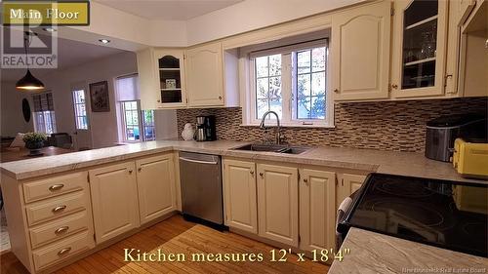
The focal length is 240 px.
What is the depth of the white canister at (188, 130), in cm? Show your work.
Edge pixels: (187, 122), (187, 140)
Real size: about 23.5 cm
Apparent size = 140 - 122 = 18 px
Distance from the camera = focal length * real size / apparent size = 240 * 23.5 / 18 = 313.3 cm
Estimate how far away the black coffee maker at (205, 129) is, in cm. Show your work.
Edge pixels: (205, 115), (205, 141)
Real size: about 32.2 cm
Apparent size = 141 - 115 = 26 px
Distance from the camera = focal length * real size / apparent size = 240 * 32.2 / 26 = 297.2 cm
